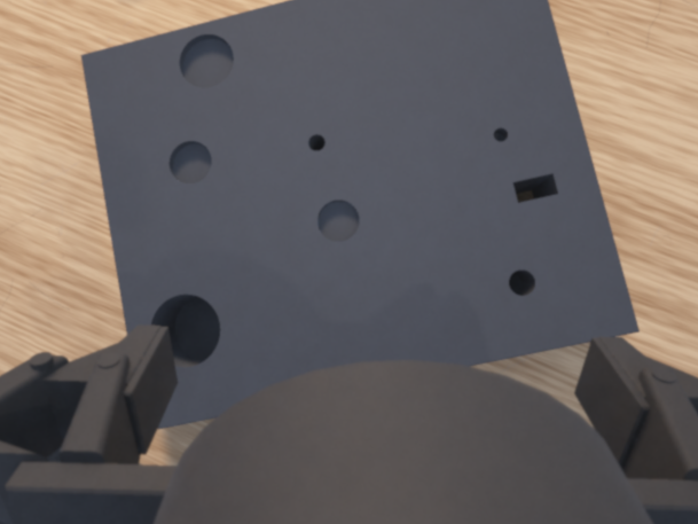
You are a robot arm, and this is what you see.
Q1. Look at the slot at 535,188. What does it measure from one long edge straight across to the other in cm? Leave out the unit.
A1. 0.9

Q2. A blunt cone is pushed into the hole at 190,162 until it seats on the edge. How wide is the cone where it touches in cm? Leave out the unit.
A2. 2.0

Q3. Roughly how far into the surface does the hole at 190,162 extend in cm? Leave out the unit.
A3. 0.4

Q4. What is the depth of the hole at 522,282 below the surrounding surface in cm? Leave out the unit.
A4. 2.0

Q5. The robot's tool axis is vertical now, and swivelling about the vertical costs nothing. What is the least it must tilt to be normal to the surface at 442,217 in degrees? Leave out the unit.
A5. 0

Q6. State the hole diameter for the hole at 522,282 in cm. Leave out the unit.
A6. 1.1

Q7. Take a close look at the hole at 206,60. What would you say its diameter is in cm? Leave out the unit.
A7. 2.6

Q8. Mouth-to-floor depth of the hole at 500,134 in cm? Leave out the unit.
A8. 0.6

